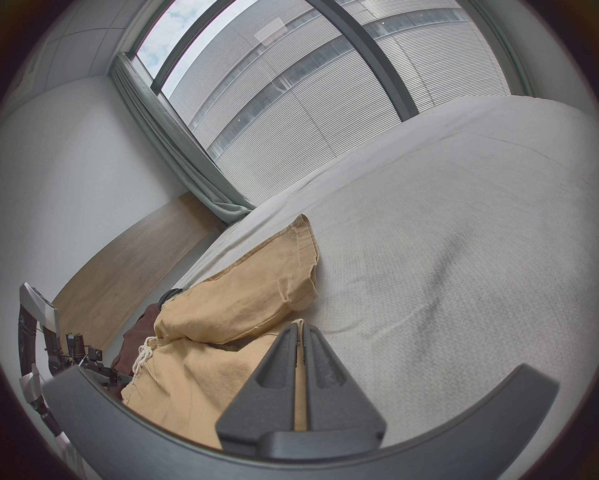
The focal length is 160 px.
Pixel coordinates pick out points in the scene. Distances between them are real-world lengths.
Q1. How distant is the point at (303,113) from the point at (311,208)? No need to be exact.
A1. 86 cm

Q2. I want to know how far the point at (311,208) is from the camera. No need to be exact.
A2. 37 cm

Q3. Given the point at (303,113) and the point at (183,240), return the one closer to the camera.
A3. the point at (303,113)

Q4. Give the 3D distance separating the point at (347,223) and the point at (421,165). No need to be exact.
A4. 17 cm

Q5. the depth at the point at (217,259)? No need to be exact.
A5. 53 cm

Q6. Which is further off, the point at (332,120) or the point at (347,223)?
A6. the point at (332,120)

